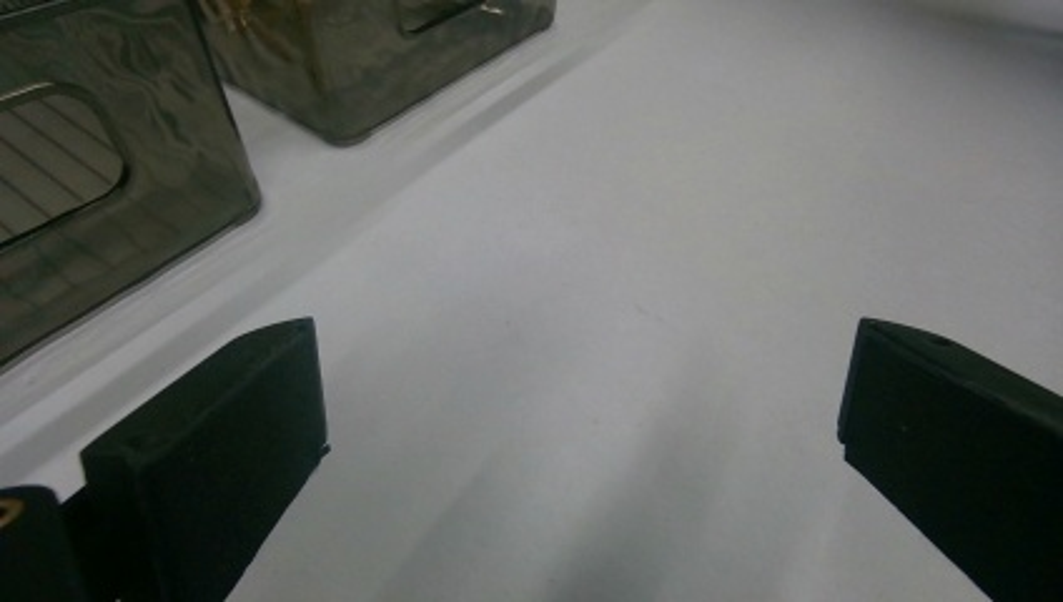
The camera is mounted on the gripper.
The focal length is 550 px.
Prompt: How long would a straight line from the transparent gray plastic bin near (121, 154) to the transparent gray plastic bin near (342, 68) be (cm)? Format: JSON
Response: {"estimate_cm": 7.8}

